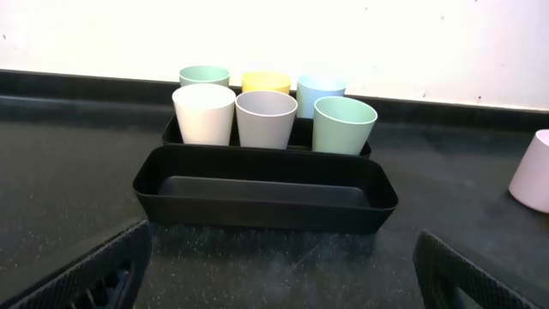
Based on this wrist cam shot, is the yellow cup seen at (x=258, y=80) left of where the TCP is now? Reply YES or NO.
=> YES.
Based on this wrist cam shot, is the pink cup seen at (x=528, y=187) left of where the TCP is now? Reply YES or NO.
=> NO.
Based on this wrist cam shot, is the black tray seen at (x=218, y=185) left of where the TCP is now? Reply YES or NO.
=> YES.
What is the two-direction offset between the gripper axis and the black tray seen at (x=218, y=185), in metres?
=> It's 0.08 m left and 0.12 m down in the gripper's frame.
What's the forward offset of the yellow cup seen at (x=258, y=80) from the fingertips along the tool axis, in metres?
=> 0.38 m forward.
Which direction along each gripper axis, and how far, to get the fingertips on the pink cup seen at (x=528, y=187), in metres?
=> The hand-frame displacement from the fingertips to the pink cup seen at (x=528, y=187) is 0.33 m right, 0.13 m down and 0.26 m forward.
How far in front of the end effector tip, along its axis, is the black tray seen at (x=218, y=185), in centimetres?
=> Around 22 cm forward.
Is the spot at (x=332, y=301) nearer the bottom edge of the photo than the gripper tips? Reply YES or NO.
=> YES.
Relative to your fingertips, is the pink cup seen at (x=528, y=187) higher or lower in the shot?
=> The pink cup seen at (x=528, y=187) is higher in the shot.
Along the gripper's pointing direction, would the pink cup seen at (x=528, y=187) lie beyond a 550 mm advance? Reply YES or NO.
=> NO.
